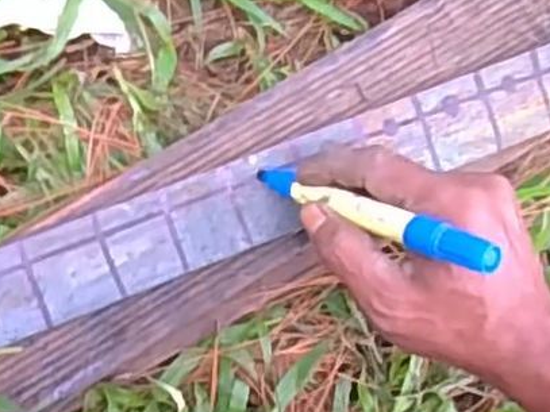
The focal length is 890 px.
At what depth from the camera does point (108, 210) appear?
484mm

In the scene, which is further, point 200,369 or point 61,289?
point 200,369

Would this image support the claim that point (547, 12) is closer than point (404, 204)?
No

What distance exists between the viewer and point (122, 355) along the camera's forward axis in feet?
1.611

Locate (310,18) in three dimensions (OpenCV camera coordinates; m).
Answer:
(0.022, -0.118, 0.558)

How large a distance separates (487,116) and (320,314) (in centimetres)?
15.5

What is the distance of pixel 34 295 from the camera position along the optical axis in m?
0.472

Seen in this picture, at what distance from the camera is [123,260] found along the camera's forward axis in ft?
1.587

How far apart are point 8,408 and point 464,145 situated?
297 mm

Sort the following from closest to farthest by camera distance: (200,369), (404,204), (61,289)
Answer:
(404,204), (61,289), (200,369)

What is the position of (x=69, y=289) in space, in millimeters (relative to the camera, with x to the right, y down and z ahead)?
(-111, 45, 478)

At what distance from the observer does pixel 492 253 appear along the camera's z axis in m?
0.377

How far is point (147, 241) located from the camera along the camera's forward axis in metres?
0.486

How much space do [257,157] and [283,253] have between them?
5.7cm

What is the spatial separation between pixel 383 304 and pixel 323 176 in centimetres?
7.4

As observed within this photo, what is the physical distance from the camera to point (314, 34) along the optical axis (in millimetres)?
557

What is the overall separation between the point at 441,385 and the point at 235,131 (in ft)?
0.671

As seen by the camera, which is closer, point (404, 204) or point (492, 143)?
point (404, 204)

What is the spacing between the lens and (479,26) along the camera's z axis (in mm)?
547

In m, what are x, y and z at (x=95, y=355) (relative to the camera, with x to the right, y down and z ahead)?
(-0.099, 0.082, 0.487)

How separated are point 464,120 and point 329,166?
127 mm

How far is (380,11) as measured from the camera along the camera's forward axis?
1.882 feet

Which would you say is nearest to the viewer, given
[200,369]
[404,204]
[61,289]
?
[404,204]
